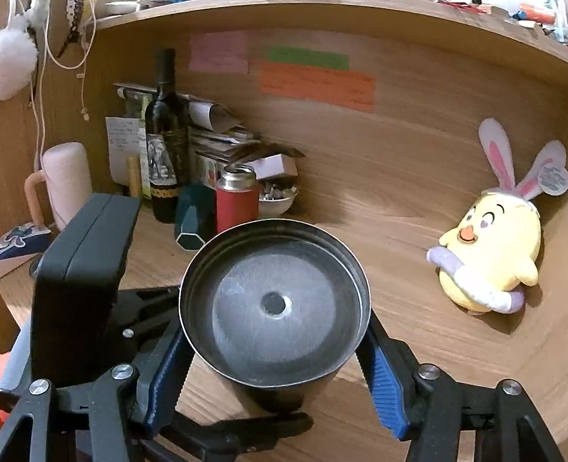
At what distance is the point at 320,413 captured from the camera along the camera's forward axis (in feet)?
0.814

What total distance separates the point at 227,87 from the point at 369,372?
0.581m

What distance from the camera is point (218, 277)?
11.4cm

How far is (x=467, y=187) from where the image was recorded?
43.1cm

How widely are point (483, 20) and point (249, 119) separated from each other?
0.464 m

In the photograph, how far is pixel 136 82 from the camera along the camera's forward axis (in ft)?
1.727

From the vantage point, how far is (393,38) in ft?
1.206

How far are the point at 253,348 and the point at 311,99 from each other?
1.574ft

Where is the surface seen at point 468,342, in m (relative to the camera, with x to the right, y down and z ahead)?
(0.251, 0.148, 0.329)

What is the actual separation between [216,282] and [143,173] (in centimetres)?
48.0

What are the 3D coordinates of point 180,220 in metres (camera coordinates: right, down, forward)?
(-0.155, -0.016, 0.432)

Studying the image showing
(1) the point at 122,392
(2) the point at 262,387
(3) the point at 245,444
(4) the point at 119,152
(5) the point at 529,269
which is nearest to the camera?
(1) the point at 122,392

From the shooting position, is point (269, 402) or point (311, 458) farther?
point (311, 458)

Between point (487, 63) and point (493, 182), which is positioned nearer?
point (487, 63)

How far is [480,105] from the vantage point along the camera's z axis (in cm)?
36.1

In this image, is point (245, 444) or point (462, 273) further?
point (462, 273)

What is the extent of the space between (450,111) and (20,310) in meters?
0.695

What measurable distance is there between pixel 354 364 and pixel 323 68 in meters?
0.448

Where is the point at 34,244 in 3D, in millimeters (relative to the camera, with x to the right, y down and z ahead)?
(-411, 20, 369)

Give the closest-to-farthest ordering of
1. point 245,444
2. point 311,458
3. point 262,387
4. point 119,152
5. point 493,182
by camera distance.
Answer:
1. point 262,387
2. point 245,444
3. point 311,458
4. point 493,182
5. point 119,152

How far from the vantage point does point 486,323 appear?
35.7cm

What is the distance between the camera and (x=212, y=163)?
0.493 meters

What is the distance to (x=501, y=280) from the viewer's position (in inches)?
11.98
